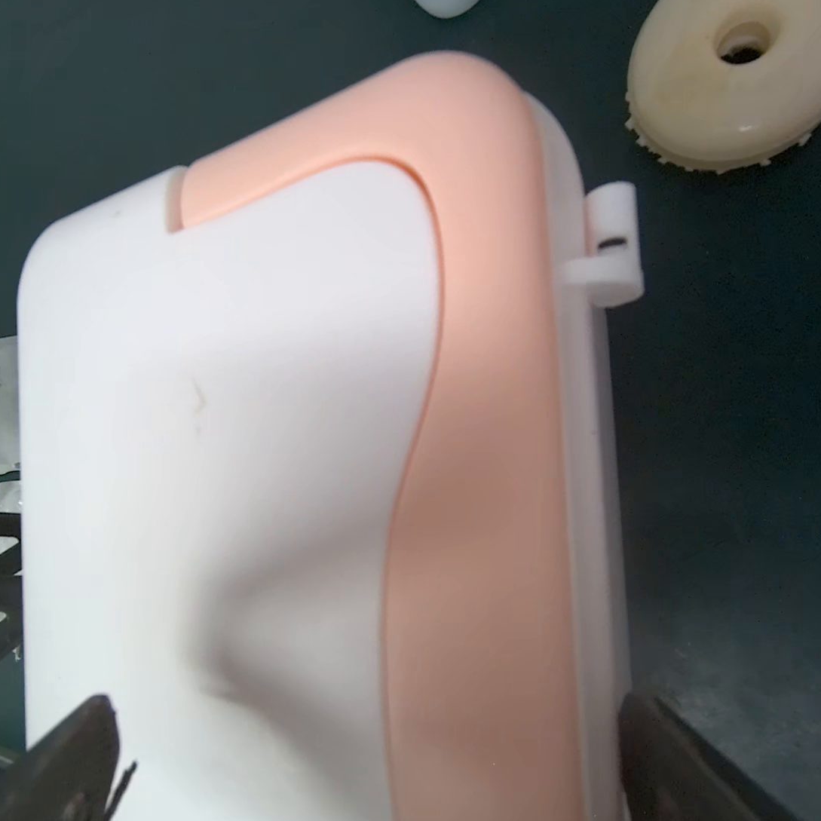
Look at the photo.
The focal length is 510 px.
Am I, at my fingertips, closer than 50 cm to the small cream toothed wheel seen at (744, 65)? yes
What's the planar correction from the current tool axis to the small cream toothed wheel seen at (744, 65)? 12.9 cm to the right, 11.7 cm up
